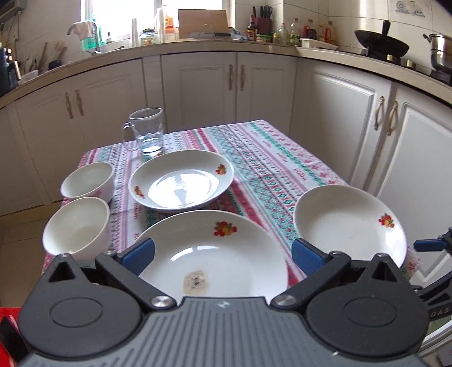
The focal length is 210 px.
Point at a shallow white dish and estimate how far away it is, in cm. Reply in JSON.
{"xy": [208, 253], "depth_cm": 25.8}
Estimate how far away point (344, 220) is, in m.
0.288
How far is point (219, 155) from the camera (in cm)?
39.7
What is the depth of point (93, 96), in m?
0.796
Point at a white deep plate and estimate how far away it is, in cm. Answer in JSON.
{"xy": [178, 181], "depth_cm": 39.0}
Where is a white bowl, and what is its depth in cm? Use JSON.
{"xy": [95, 179], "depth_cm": 35.5}
